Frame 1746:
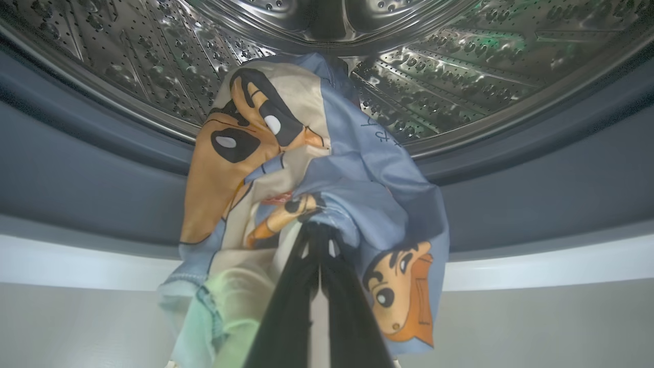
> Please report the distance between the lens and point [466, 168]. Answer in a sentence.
The scene depth at point [466, 168] is 16.5 centimeters.
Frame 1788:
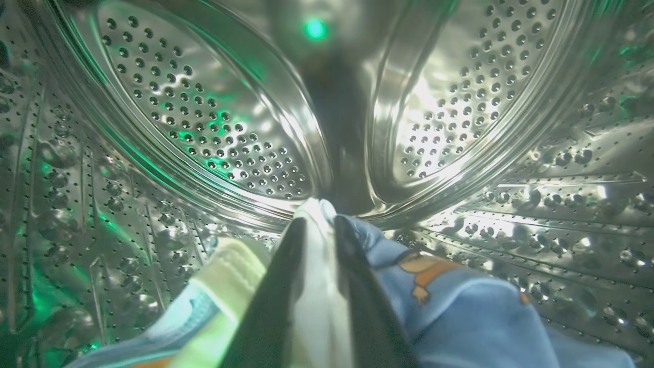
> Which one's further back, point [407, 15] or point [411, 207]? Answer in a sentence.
Of point [407, 15] and point [411, 207], the camera is farther from point [411, 207].
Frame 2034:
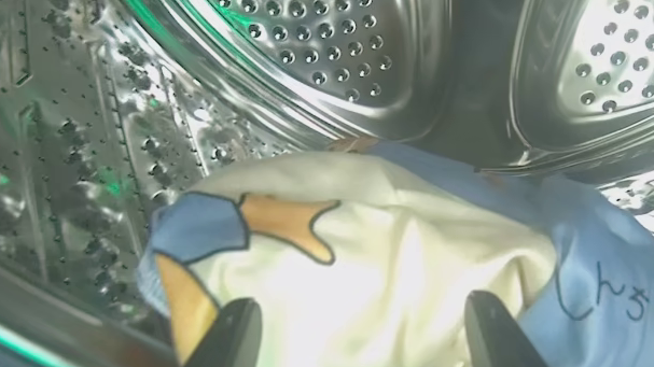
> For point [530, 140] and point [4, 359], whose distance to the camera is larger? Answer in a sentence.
Depth comparison of point [530, 140] and point [4, 359]: the farther is point [530, 140].
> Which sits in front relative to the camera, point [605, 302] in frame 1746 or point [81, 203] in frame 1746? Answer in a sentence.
Comparing how far point [605, 302] in frame 1746 and point [81, 203] in frame 1746 are from the camera, the nearer is point [81, 203] in frame 1746.
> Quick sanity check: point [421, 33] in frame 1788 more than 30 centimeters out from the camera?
No
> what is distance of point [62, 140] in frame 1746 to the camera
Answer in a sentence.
Point [62, 140] in frame 1746 has a depth from the camera of 12.9 centimeters.
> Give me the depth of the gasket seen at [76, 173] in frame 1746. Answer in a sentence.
The z-distance from the camera to the gasket seen at [76, 173] in frame 1746 is 12.9 centimeters.
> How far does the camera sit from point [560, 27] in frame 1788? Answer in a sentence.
From where the picture was taken, point [560, 27] in frame 1788 is about 21.3 centimeters away.
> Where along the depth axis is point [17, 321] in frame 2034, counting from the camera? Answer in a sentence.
From where the picture was taken, point [17, 321] in frame 2034 is about 13.0 centimeters away.
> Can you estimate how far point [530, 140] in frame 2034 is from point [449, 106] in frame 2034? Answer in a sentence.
A string stretched from point [449, 106] in frame 2034 to point [530, 140] in frame 2034 would measure 6.2 centimeters.
